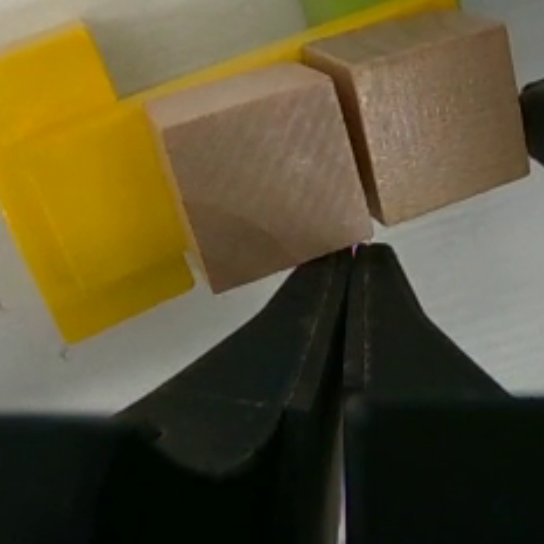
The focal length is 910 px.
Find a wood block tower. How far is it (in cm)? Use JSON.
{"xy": [246, 157], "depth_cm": 12.2}
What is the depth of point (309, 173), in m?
0.126
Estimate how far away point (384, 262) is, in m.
0.131
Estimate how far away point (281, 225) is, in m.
0.127
